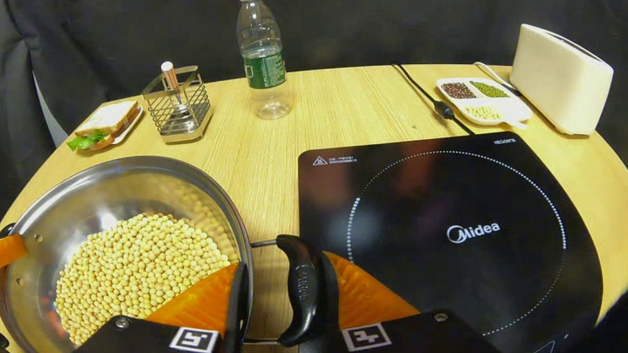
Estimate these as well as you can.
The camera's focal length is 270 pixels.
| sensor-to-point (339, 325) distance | 0.083 m |
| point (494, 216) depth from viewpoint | 0.196 m |
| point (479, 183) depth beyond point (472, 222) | 0.030 m |
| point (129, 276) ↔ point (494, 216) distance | 0.323 m |
